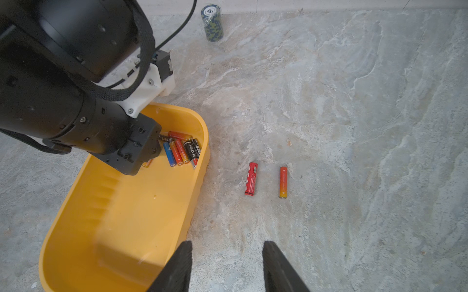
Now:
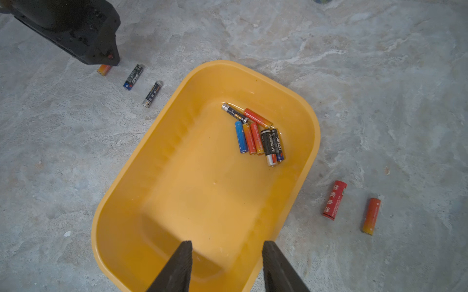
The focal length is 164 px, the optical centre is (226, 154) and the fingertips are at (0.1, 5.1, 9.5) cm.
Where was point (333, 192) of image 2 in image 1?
[248, 173]
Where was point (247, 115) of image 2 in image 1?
[170, 136]
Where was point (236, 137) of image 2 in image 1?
[165, 155]
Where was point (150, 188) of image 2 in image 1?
[100, 219]
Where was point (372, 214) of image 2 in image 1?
[282, 180]
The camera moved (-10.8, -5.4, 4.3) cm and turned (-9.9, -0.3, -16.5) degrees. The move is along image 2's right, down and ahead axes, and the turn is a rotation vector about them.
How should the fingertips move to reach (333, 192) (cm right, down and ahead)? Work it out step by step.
Match in image 1: (248, 173)
Lens distortion: small
Without the rotation = (248, 173) rotated by (9.9, 0.3, 16.5) degrees = (246, 151)
Parallax in x = 246 - 333 = -87 px
Pixels from centre = 246 - 226 = 20 px
Depth = (focal length × move right - pixels from centre × move ahead) / parallax = (164 × (-10.8) - 20 × 4.3) / (-87) = (-1771.2 - 86) / (-87) = -1857.2 / (-87) = 21.3 cm
Right of the camera ≈ 13.8 cm
Down from the camera ≈ 4.6 cm
From the fingertips = (right, down, depth) - fingertips = (13.8, 4.6, 21.3) - (0.1, 5.1, 9.5) = (13.7, -0.5, 11.8) cm
Between the fingers? no
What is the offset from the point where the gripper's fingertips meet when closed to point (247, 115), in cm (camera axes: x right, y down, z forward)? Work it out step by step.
Match in image 1: (170, 136)
Lens distortion: small
Without the rotation = (170, 136) rotated by (9.9, 0.3, 16.5) degrees = (180, 91)
Parallax in x = 180 - 247 = -67 px
Pixels from centre = 180 - 226 = -46 px
Depth = (focal length × move right - pixels from centre × move ahead) / parallax = (164 × (-10.8) - (-46) × 4.3) / (-67) = (-1771.2 - (-197.8)) / (-67) = -1573.4 / (-67) = 23.5 cm
Right of the camera ≈ 2.9 cm
Down from the camera ≈ -5.2 cm
From the fingertips = (right, down, depth) - fingertips = (2.9, -5.2, 23.5) - (0.1, 5.1, 9.5) = (2.8, -10.3, 14.0) cm
Between the fingers? no
